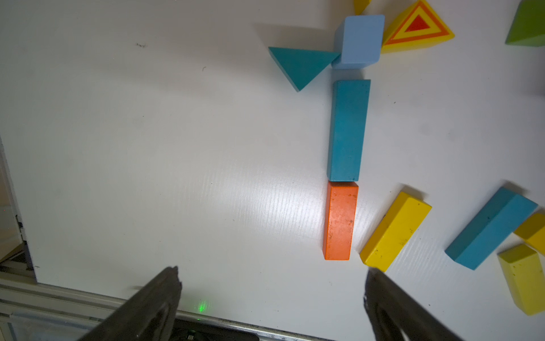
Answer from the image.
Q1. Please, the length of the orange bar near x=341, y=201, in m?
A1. 0.091 m

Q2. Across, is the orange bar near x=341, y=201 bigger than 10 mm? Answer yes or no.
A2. Yes

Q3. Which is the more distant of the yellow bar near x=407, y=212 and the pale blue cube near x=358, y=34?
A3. The yellow bar

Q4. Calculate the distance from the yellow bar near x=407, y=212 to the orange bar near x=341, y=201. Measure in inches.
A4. 2.8 in

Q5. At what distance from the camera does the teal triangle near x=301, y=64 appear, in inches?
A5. 6.0 in

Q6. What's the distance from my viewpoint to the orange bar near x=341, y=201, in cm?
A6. 20.3 cm

